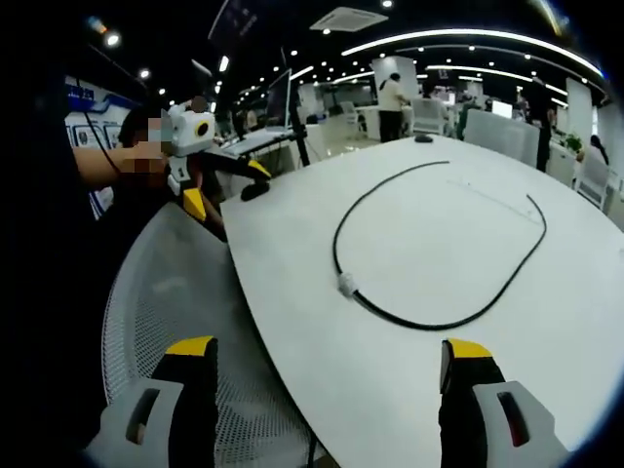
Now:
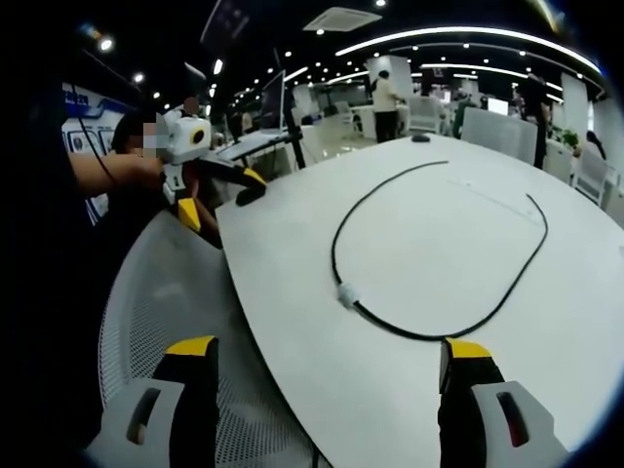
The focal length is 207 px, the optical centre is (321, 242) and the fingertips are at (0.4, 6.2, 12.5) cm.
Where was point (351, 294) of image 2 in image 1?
[351, 284]
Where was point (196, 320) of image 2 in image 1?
[199, 313]
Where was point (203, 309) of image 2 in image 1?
[206, 302]
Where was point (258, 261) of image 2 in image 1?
[262, 256]
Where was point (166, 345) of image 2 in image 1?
[167, 343]
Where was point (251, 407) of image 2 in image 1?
[252, 400]
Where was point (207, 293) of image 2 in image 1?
[211, 286]
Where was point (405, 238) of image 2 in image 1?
[405, 233]
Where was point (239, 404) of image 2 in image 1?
[241, 398]
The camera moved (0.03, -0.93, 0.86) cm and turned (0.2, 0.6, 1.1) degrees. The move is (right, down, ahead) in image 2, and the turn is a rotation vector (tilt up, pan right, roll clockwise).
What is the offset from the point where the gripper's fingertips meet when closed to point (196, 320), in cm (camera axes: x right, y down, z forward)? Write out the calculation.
Match in image 1: (199, 313)
Lens distortion: too large to triangulate
Estimated depth: about 22.5 cm
Right of the camera: about -16.6 cm
Down from the camera: about 10.3 cm
Offset = (right, down, depth) - fingertips = (-16.6, 10.3, 22.5) - (0.4, 6.2, 12.5) = (-17.0, 4.1, 10.0) cm
Between the fingers? no
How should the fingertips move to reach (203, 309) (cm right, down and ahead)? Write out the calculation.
Match in image 1: (206, 302)
Lens distortion: too large to triangulate
Estimated depth: about 25.1 cm
Right of the camera: about -16.9 cm
Down from the camera: about 9.6 cm
Offset = (right, down, depth) - fingertips = (-16.9, 9.6, 25.1) - (0.4, 6.2, 12.5) = (-17.3, 3.4, 12.6) cm
Between the fingers? no
